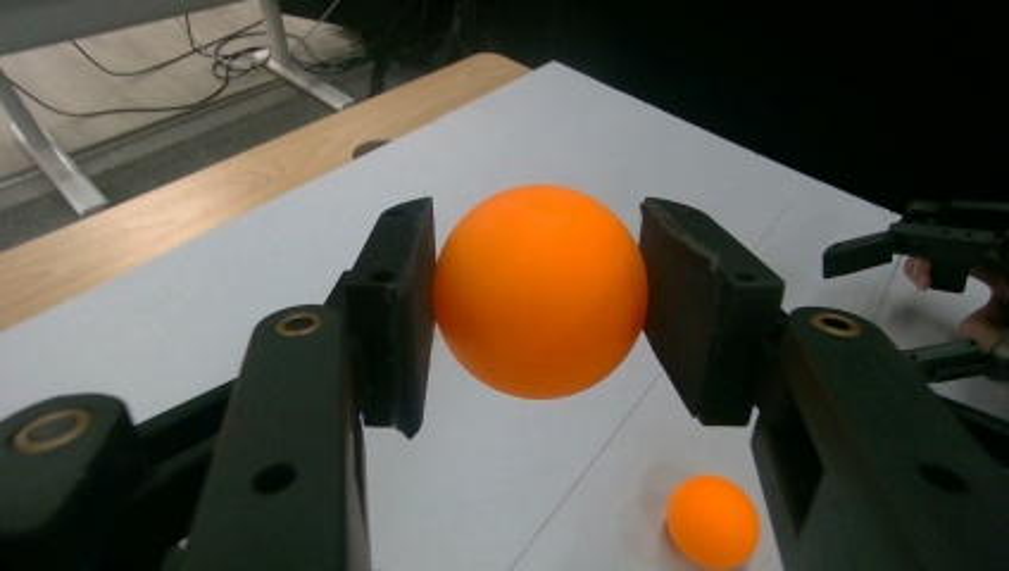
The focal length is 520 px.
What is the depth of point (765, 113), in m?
1.11
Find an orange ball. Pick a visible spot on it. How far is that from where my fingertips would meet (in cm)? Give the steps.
Where the fingertips would meet: at (527, 263), depth ≈ 10.8 cm
Orange ball: at (712, 519), depth ≈ 22.6 cm
Forward = object depth − fingertip depth = 22.6 − 10.8 = 11.8 cm
Right of the fingertips ≈ 8.7 cm
Down from the fingertips ≈ 10.8 cm
Straight-line distance = √(forward² + right² + down²) = √(11.8² + 8.7² + 10.8²) = 18.2 cm
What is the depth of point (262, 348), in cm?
7.0
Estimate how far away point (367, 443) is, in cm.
27.1
